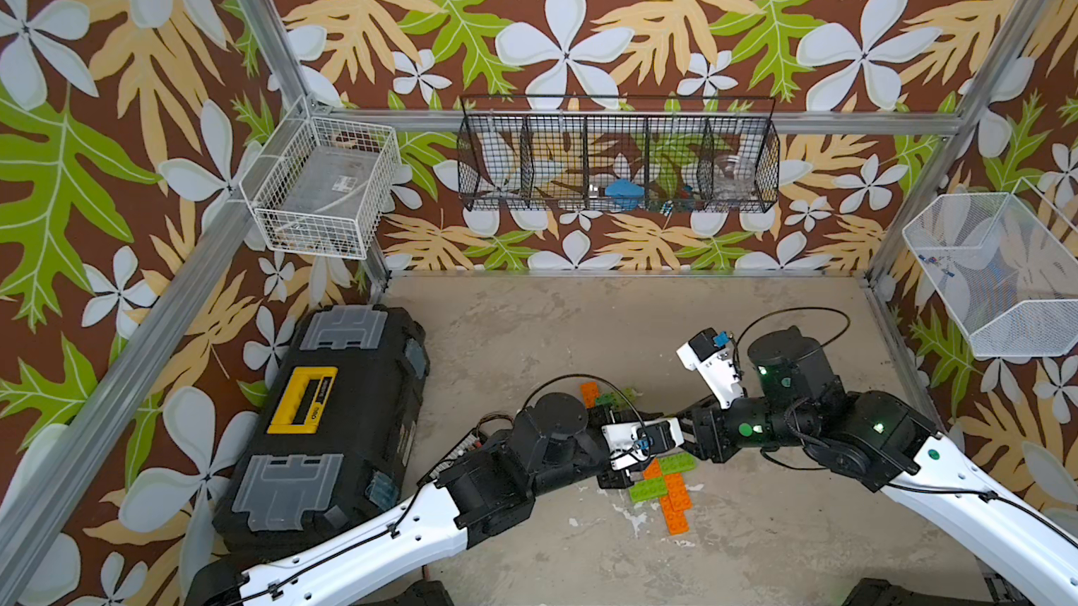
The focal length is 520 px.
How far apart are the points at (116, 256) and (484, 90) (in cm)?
58.7
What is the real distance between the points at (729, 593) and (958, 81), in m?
0.96
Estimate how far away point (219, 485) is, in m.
0.73
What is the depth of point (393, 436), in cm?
85.2
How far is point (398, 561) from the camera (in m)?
0.47
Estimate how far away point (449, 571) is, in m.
0.82
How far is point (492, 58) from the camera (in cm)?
87.8
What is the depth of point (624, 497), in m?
0.90
